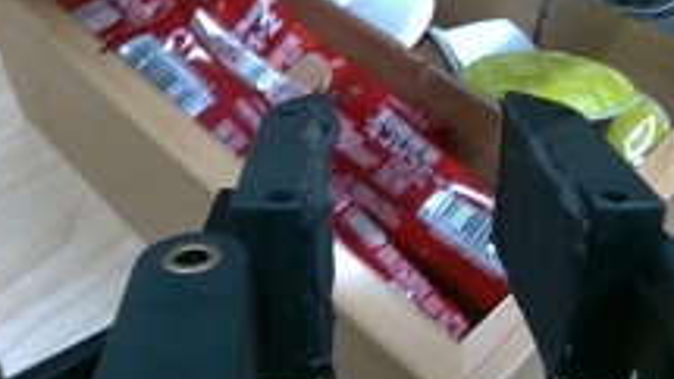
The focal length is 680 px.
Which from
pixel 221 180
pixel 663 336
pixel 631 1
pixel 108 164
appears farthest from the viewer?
pixel 631 1

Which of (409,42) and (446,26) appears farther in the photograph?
(446,26)

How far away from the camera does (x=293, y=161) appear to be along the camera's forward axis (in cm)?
8.9

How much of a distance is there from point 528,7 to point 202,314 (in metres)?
0.214

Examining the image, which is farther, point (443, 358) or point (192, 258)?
point (443, 358)

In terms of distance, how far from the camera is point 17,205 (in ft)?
0.850

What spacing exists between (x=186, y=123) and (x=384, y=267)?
66 millimetres

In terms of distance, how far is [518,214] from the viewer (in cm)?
9.8

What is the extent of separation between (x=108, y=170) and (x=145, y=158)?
47 mm

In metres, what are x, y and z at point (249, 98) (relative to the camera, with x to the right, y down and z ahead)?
(-0.026, -0.027, 0.204)

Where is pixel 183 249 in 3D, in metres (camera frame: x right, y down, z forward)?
(-0.017, 0.007, 0.077)

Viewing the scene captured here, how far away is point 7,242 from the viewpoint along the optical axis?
0.247 metres

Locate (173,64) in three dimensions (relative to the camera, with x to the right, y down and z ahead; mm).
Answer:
(-48, -37, 202)

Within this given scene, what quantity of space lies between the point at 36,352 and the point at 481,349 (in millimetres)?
149

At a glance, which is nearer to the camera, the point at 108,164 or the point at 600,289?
the point at 600,289

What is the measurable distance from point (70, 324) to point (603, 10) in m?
0.208

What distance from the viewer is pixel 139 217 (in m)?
0.236

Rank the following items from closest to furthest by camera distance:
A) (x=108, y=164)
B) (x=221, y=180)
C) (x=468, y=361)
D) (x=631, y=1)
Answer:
(x=468, y=361)
(x=221, y=180)
(x=108, y=164)
(x=631, y=1)

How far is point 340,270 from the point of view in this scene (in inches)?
6.06

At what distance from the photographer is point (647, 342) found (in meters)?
0.077

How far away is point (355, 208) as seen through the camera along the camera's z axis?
0.193 m

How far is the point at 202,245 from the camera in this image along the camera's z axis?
3.04 inches

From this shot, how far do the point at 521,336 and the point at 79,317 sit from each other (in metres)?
0.150
